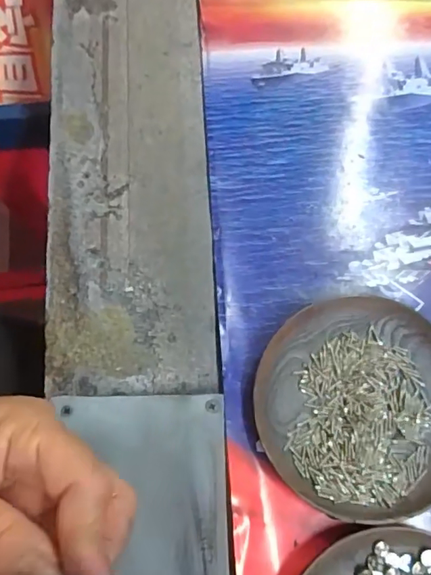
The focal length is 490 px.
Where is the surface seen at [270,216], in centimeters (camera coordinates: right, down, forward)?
(3.4, -4.3, 30.6)

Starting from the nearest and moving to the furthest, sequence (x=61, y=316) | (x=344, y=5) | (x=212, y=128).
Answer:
(x=61, y=316), (x=212, y=128), (x=344, y=5)

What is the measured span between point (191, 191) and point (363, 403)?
16.5cm

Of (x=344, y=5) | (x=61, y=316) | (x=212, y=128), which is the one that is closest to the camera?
(x=61, y=316)

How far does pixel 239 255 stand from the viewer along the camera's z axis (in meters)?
0.297

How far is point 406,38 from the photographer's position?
349 millimetres

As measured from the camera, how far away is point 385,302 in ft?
0.901

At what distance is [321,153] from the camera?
1.051ft

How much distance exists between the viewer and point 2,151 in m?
0.538

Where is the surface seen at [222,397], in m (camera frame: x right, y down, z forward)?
(0.004, 0.061, 0.264)

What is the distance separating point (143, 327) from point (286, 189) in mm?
125

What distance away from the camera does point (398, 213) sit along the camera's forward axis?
31.0 centimetres

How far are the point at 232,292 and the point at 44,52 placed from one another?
416mm

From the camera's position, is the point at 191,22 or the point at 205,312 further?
the point at 191,22

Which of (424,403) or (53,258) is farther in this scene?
(53,258)

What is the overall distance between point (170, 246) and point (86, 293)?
0.187 feet

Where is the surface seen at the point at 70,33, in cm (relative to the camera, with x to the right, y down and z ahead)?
(-9.8, -17.1, 35.1)

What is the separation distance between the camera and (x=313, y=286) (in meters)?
0.291

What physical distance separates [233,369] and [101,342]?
7.8cm

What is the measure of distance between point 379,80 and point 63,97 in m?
0.210

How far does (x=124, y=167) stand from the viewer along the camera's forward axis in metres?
0.320

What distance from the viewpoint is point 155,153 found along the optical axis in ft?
1.062
